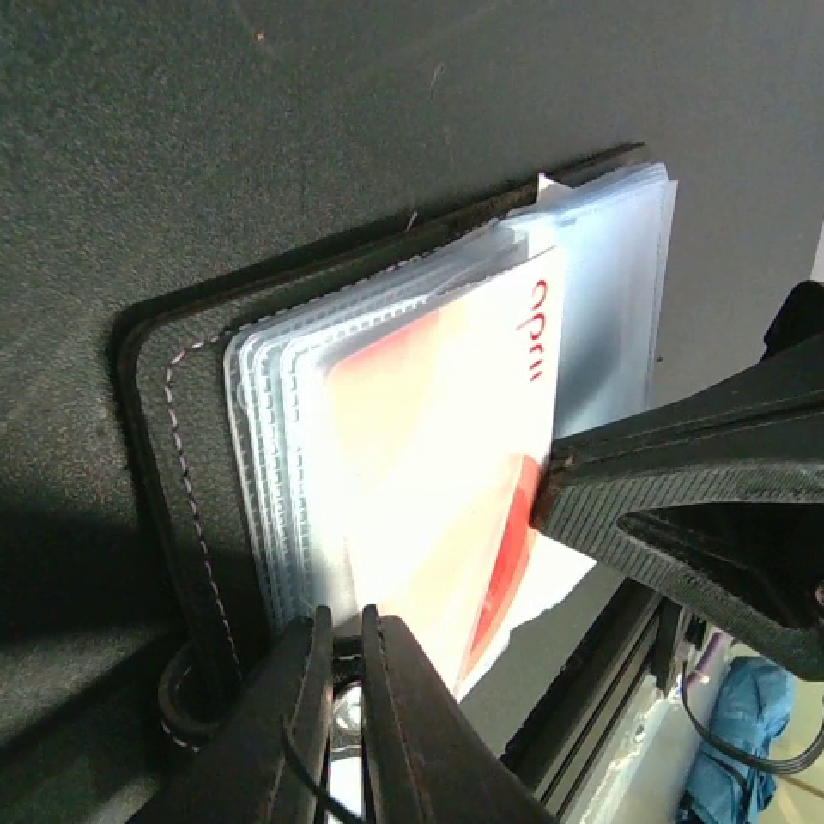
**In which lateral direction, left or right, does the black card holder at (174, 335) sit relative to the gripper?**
left

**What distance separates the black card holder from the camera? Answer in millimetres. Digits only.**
72

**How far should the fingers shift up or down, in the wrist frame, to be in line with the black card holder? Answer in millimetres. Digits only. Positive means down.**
-48

